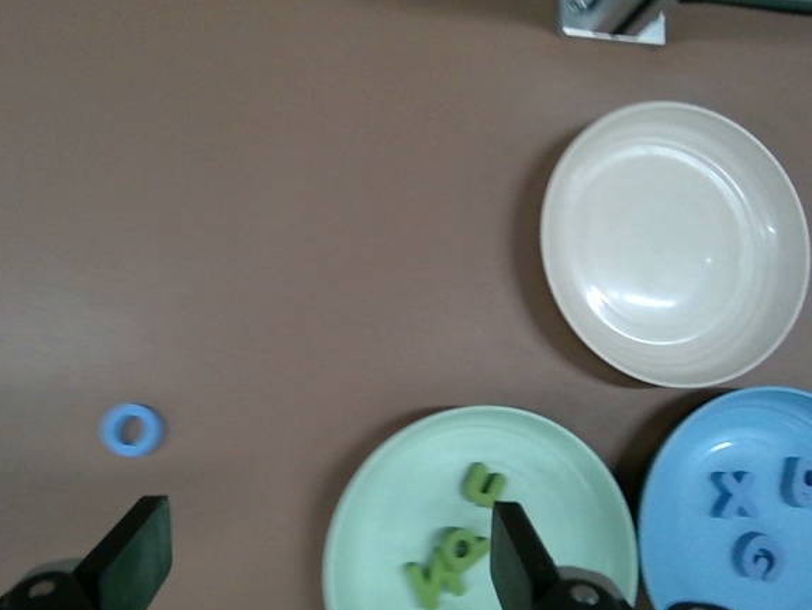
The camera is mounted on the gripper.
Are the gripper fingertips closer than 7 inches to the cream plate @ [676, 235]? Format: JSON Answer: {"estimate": false}
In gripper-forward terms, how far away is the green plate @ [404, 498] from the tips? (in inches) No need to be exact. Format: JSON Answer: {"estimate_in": 7}
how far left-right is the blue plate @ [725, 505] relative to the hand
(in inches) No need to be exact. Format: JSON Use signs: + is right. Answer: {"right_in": 10}
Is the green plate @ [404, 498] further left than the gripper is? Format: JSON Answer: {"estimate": false}
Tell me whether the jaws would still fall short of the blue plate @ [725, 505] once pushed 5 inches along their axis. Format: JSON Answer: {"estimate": true}
